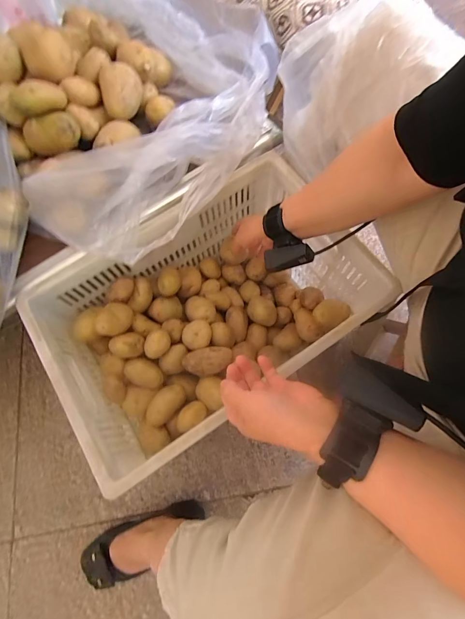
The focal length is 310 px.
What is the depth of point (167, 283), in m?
0.52
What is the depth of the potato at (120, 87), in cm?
47.3
